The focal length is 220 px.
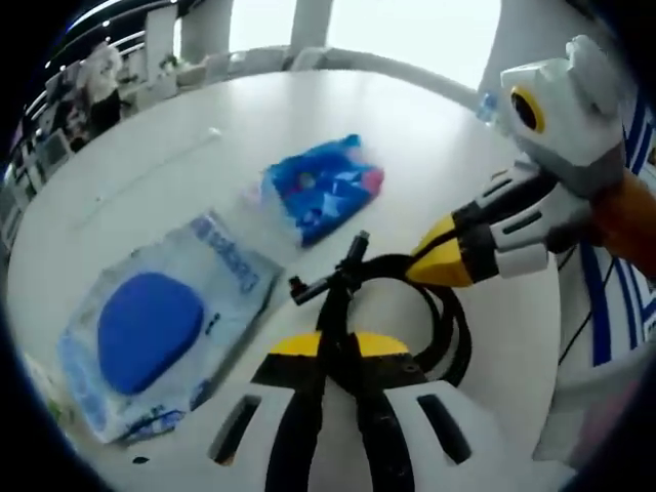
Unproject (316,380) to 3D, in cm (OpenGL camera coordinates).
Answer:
(-0.7, -5.1, -6.7)

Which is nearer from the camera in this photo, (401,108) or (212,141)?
(212,141)

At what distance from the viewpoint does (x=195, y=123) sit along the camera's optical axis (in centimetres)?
32.3

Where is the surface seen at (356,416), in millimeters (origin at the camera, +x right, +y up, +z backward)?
(11, -102, -96)

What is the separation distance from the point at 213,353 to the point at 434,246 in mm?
161

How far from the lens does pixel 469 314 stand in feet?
0.500

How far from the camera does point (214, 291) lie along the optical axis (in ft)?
0.414

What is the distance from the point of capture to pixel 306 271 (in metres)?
0.160

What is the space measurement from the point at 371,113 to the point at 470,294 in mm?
449

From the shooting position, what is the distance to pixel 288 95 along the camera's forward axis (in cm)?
47.5

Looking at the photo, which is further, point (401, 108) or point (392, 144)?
point (401, 108)

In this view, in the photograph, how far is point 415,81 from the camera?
1599mm

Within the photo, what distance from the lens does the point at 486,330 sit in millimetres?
143

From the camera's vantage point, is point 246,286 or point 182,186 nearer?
point 246,286

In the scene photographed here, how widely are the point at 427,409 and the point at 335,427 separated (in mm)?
75

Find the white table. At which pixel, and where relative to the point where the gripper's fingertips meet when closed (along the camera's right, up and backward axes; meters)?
[185,174], offset (-0.187, 0.133, -0.090)

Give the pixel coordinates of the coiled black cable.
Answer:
(434, 306)

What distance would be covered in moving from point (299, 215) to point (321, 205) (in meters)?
0.024

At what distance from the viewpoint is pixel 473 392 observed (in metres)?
0.108
